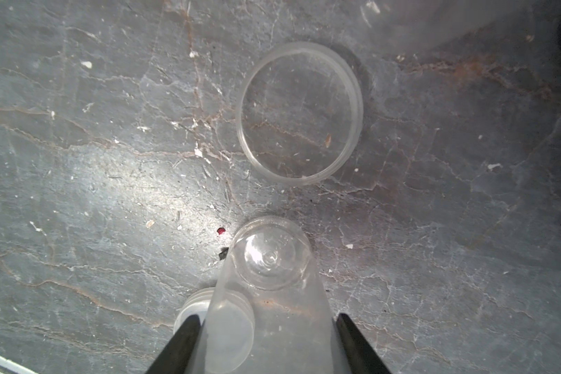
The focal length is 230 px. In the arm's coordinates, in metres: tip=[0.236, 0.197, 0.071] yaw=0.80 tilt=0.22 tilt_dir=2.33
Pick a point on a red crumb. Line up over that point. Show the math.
Red crumb: pixel (220, 230)
Going straight down, the gripper lands at: (270, 263)
Gap right in the image ≈ -0.034 m
Gap up in the image ≈ 0.019 m
Image right, in the arm's axes = (cos(yaw), sin(yaw)) = (cos(0.80), sin(0.80)) = (0.697, 0.717)
Image up, in the arm's axes = (-sin(yaw), cos(yaw)) = (-0.717, 0.697)
Move = gap right · image right + gap up · image up = -0.034 · (0.697, 0.717) + 0.019 · (-0.717, 0.697) = (-0.037, -0.011) m
Target = tip + move = (0.236, 0.197) + (-0.037, -0.011) = (0.199, 0.186) m
Length of the move = √((-0.037)² + (-0.011)²) = 0.039 m
Lined up before the move (within 0.02 m)? 0.039 ≥ 0.02, so no
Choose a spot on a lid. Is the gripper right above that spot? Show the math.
Lid: pixel (299, 111)
Going straight down, the gripper lands at: (270, 263)
Gap right in the image ≈ 0.015 m
Gap up in the image ≈ 0.087 m
Image right, in the arm's axes = (cos(yaw), sin(yaw)) = (cos(0.80), sin(0.80)) = (0.697, 0.717)
Image up, in the arm's axes = (-sin(yaw), cos(yaw)) = (-0.717, 0.697)
Move = gap right · image right + gap up · image up = 0.015 · (0.697, 0.717) + 0.087 · (-0.717, 0.697) = (-0.052, 0.071) m
Target = tip + move = (0.236, 0.197) + (-0.052, 0.071) = (0.184, 0.268) m
Length of the move = √((-0.052)² + 0.071²) = 0.088 m
Lined up (within 0.02 m)? 0.088 ≥ 0.02, so no
